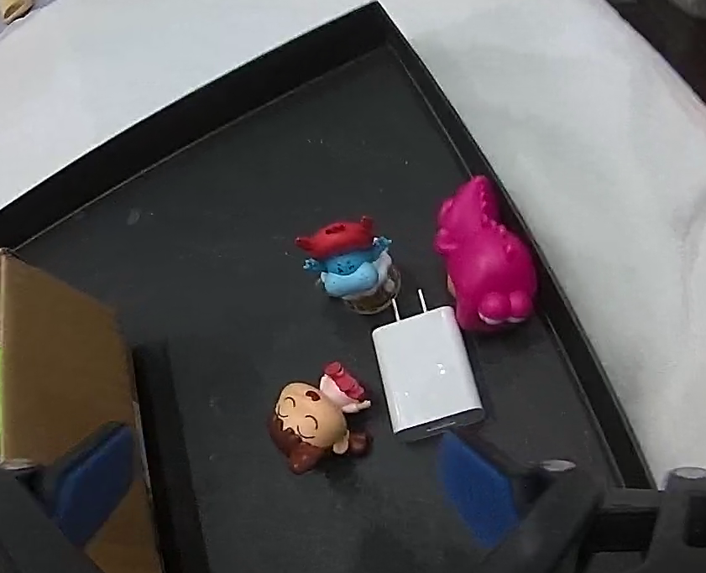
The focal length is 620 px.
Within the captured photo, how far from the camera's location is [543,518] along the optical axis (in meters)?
0.078

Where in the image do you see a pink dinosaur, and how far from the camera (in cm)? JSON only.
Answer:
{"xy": [486, 257], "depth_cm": 23.6}

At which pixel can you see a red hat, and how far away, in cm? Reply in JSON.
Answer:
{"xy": [339, 237], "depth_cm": 24.3}

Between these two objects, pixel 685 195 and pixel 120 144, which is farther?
pixel 120 144

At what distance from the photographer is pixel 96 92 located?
44.3cm

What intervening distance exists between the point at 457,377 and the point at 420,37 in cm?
21.0

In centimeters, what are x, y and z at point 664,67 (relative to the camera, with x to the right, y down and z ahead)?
(16.6, -11.3, 28.7)

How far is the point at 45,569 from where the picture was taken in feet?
0.195

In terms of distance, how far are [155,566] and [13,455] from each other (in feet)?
0.246

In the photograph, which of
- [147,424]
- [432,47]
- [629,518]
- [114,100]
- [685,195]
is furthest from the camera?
[114,100]

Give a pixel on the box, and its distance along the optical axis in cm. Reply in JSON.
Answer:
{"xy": [68, 335], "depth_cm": 24.2}

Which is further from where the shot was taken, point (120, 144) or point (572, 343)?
point (120, 144)

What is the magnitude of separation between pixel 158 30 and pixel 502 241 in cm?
35.5

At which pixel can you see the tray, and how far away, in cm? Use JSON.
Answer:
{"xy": [234, 167], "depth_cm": 34.5}

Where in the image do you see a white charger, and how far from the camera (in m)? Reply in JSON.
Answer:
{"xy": [427, 380], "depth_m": 0.241}

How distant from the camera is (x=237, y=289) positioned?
30.8 centimetres

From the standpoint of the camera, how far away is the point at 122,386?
26.2cm

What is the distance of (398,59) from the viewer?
34.1cm

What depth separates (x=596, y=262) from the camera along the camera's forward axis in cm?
24.9

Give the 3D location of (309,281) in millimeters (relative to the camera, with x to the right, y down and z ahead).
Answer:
(-21, -2, 298)

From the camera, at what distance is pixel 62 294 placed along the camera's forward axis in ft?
0.819

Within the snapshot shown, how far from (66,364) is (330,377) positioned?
0.352 feet
